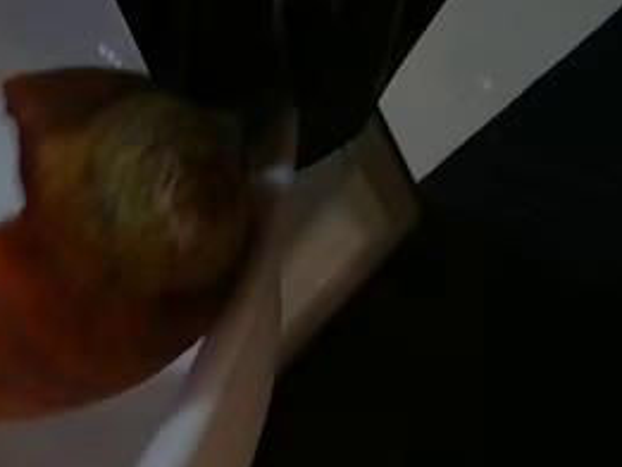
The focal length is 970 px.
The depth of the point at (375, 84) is 3.2 inches.
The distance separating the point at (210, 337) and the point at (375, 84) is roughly 1.0 inches.
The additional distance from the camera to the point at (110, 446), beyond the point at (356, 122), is 1.5 inches.
